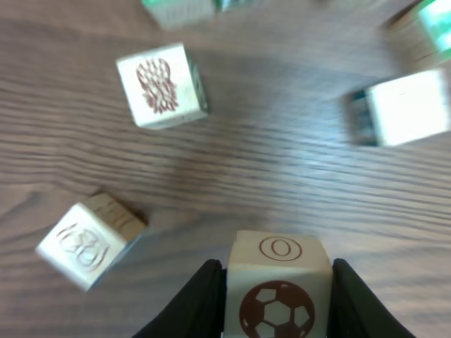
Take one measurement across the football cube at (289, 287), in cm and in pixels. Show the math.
Actual size ~ 2.8 cm
Endpoints: (226, 283), (330, 290)
Size in the image = sqrt((330 - 226)**2 + (290 - 283)**2) = 104 px
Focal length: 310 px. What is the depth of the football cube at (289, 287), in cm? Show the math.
Distance = focal length * actual size / size in the image = 310 * 2.8 / 104 = 8.3 cm
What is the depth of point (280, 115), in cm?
16.7
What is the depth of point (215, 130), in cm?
16.7
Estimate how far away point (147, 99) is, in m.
0.134
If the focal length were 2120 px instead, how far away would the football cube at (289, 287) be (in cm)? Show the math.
Distance = focal length * actual size / size in the image = 2120 * 2.8 / 104 = 57.1 cm
